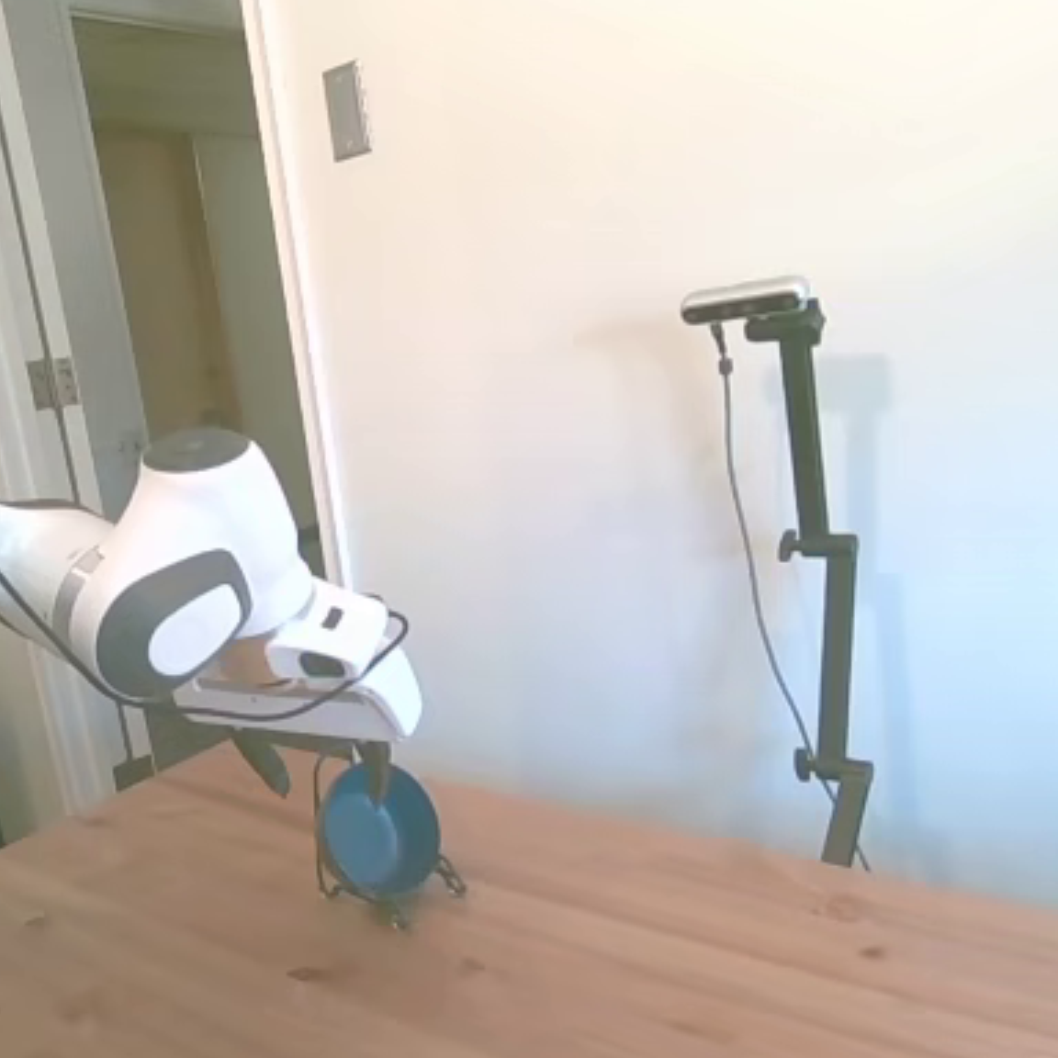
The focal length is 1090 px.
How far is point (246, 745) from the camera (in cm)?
88.0
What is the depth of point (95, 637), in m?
0.65
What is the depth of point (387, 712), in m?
0.78
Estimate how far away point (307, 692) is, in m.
0.80
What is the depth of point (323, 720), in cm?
81.4
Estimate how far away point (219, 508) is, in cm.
67.4
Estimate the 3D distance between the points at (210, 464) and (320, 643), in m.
0.15
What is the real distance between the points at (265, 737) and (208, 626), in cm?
22.6
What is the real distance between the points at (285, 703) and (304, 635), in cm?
8.5
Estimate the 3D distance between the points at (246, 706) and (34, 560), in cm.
20.8
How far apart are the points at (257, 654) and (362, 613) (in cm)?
8.0
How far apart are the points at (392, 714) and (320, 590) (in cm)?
10.3
